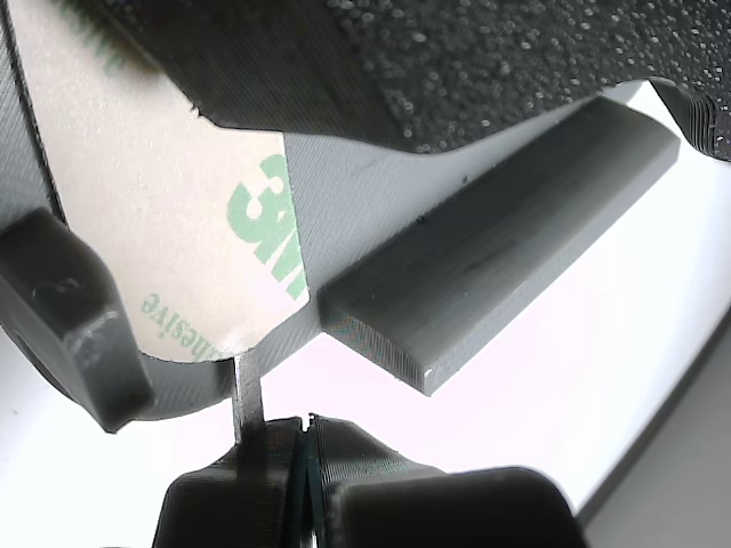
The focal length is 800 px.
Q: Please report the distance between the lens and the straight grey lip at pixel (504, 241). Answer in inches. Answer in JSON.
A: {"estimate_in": 5.0}
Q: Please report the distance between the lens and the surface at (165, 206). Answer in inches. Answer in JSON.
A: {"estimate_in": 3.5}
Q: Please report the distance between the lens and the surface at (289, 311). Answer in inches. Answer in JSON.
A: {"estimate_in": 4.5}
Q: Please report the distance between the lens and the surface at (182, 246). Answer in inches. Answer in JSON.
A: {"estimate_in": 3.7}
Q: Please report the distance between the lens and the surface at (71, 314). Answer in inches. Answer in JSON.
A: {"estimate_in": 2.4}
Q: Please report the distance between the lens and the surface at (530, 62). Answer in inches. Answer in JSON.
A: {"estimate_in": 2.4}
